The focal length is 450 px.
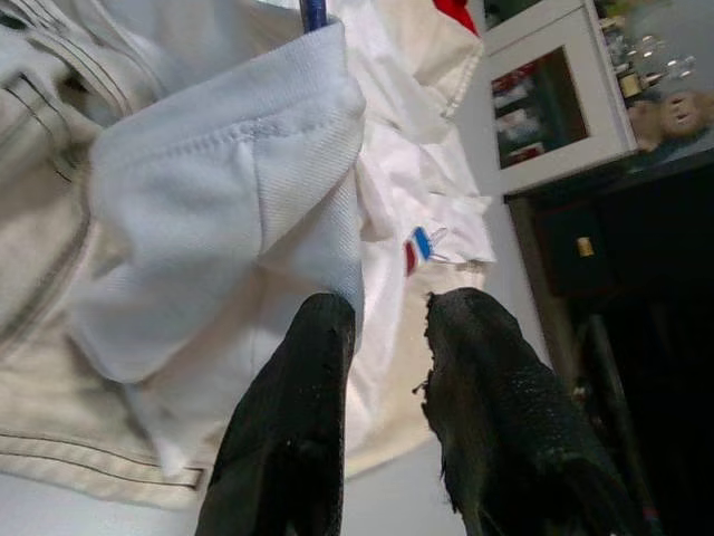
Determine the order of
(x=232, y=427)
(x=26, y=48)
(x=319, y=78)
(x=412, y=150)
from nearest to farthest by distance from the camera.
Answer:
(x=232, y=427) → (x=319, y=78) → (x=26, y=48) → (x=412, y=150)

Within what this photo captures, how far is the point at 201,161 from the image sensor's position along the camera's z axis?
0.10 metres

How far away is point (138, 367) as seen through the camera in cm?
16.0

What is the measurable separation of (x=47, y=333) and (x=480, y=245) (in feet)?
1.20

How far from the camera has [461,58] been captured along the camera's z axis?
0.48 meters

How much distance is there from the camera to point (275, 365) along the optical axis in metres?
0.07

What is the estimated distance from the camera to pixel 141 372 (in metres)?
0.16

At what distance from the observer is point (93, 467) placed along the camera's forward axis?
0.513 feet

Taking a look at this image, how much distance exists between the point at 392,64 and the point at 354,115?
31.1cm

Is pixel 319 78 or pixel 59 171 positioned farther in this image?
pixel 59 171

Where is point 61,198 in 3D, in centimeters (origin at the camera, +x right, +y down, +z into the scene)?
(-10.4, -2.3, 15.6)

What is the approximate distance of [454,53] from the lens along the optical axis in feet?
1.53

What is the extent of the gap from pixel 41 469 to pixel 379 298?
16.0 cm

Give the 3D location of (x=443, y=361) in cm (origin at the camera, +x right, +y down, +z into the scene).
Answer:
(1.6, 1.9, 8.6)

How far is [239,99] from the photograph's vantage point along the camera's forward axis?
0.10 meters

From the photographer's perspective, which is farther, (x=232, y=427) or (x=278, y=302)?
(x=278, y=302)

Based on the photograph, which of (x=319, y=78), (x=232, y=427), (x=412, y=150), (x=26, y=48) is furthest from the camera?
(x=412, y=150)

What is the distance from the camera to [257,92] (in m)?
0.10

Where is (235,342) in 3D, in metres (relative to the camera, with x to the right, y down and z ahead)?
(-0.042, 0.027, 0.154)

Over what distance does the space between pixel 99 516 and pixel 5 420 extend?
4.7 cm

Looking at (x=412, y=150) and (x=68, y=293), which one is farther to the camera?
(x=412, y=150)

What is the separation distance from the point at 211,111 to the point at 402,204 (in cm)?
25.1

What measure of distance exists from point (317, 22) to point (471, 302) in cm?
6.9
